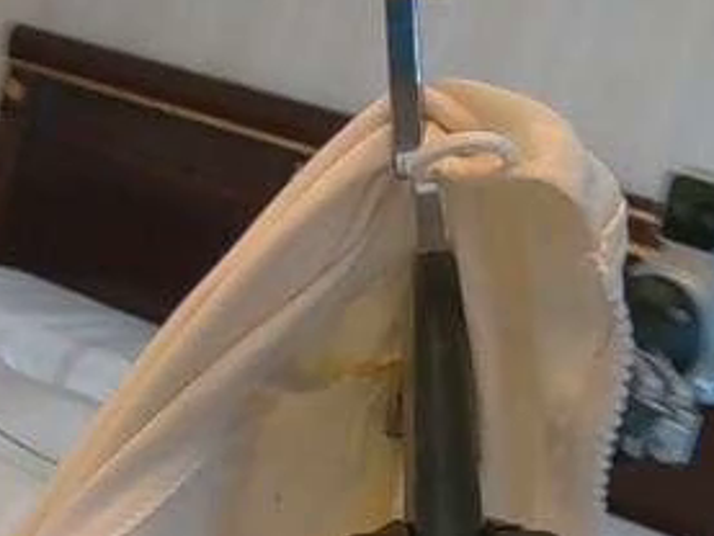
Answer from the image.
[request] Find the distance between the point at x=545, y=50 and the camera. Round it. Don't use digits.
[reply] One hundred eighty-seven centimetres
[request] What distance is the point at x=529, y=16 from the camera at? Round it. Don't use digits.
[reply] One hundred eighty-nine centimetres
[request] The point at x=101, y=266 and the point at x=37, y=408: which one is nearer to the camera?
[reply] The point at x=37, y=408
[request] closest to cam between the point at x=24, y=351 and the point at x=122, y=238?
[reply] The point at x=24, y=351
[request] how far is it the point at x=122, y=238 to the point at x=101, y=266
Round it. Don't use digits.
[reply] Eight centimetres
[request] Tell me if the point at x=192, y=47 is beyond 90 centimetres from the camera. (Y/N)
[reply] Y
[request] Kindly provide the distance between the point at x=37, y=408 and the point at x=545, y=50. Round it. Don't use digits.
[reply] One hundred twelve centimetres
